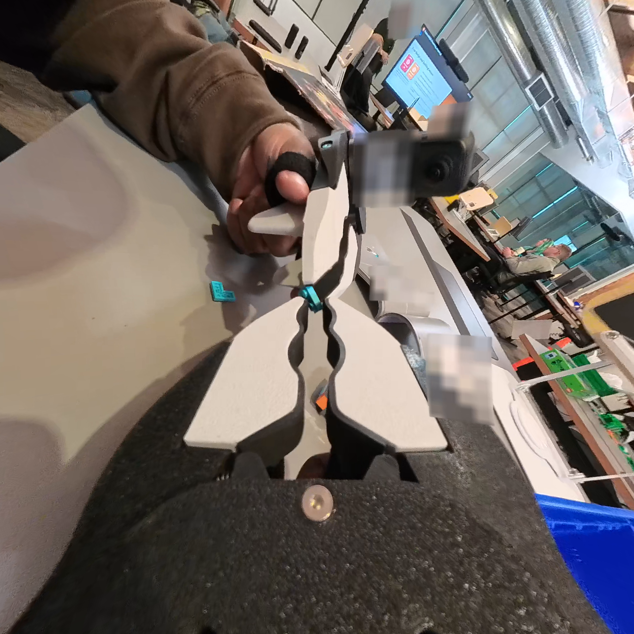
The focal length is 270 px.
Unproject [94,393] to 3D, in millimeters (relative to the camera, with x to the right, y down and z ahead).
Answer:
(-108, 37, 129)

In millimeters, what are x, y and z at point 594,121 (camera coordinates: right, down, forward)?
(4837, -3408, 4641)

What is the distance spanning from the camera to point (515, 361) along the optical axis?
143.00 inches

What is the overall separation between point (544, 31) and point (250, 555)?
6422 mm

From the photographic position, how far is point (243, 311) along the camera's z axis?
0.212 m

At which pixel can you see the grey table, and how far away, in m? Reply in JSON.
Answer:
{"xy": [103, 274], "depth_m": 0.162}

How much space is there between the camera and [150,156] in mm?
245

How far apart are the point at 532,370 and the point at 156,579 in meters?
1.929

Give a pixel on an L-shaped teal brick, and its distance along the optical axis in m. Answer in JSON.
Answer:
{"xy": [221, 291], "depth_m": 0.204}

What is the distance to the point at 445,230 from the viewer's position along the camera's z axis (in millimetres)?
4971

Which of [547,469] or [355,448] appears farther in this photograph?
[547,469]

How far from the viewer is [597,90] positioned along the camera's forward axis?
3.916 m

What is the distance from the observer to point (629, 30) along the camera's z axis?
336.3 cm

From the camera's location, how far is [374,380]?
82mm

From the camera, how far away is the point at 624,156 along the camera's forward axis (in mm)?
4602

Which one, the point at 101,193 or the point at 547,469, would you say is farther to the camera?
the point at 547,469

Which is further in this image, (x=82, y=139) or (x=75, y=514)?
(x=82, y=139)

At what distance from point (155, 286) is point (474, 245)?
2.692m

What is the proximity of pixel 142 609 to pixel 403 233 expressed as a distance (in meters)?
0.658
